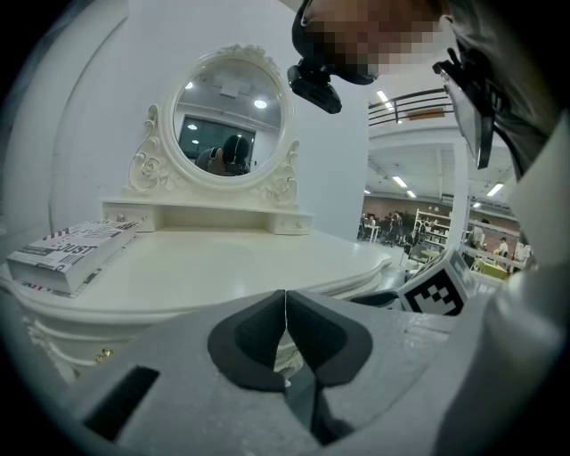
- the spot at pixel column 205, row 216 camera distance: 414 mm
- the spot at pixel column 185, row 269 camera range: 178 mm
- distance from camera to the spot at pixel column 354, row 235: 1054 mm
